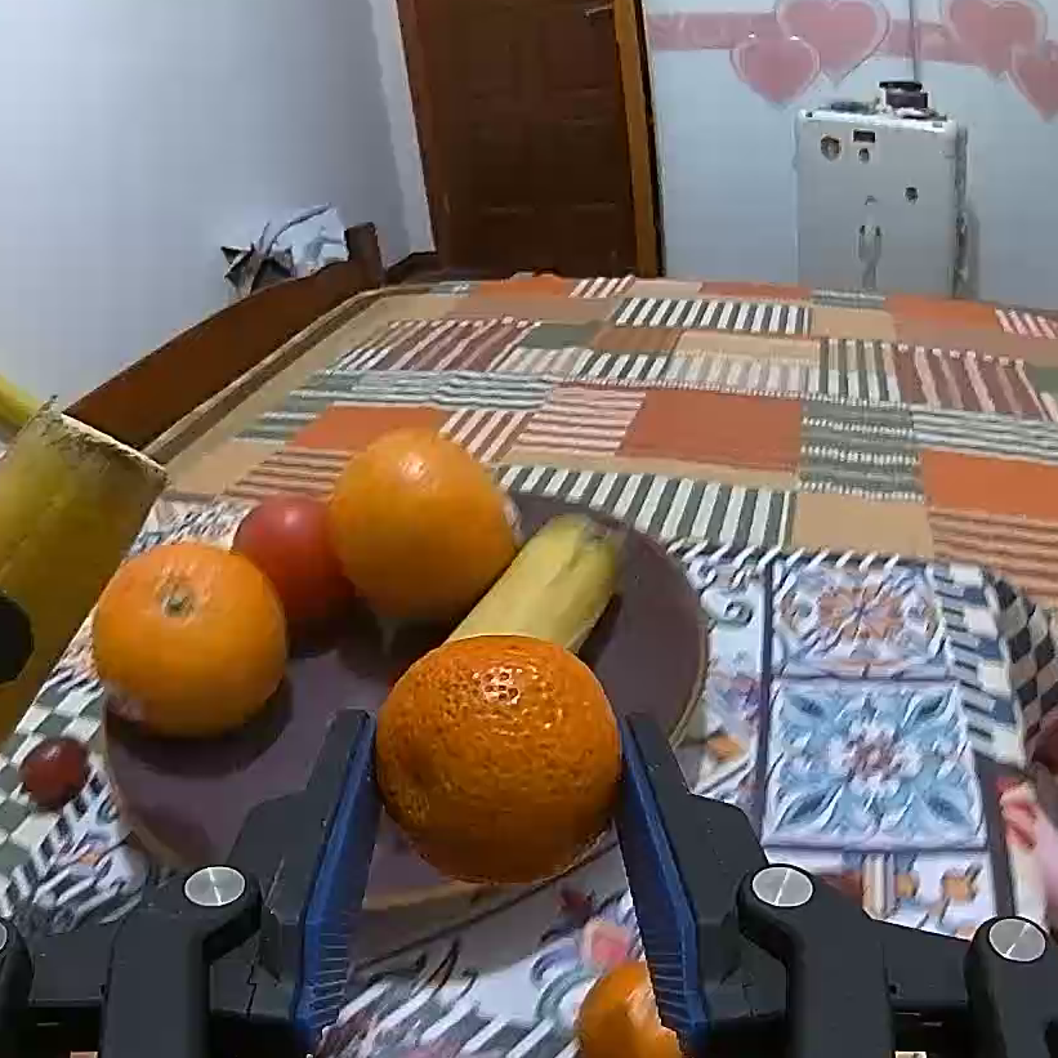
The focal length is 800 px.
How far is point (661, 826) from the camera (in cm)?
8.9
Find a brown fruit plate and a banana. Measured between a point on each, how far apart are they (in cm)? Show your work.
Brown fruit plate: pixel (186, 791), depth ~ 21.5 cm
Banana: pixel (558, 581), depth ~ 23.5 cm
Offset across the image ~ 12.5 cm
Depth offset = 23.5 - 21.5 = 2.0 cm
Straight-line distance = sqrt(offset across the image**2 + depth offset**2) = sqrt(12.5**2 + 2.0**2) = 12.7 cm
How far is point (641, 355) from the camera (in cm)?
100.1
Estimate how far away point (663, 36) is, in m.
1.703
